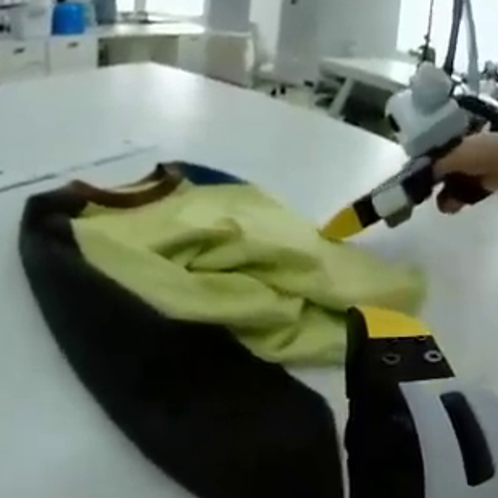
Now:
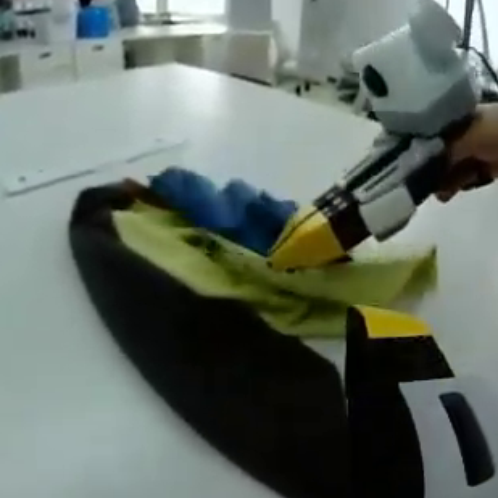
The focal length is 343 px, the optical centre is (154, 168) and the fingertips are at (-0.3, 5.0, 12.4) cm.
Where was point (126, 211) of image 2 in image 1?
[84, 220]
